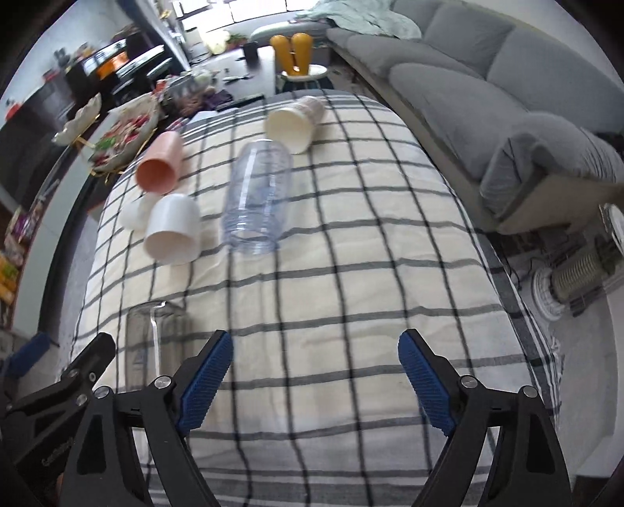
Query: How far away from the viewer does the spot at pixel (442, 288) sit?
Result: 220 millimeters
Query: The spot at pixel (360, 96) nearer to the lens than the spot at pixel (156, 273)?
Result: no
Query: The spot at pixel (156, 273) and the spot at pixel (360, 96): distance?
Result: 473 millimeters
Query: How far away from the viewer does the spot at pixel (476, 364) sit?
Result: 182 millimeters
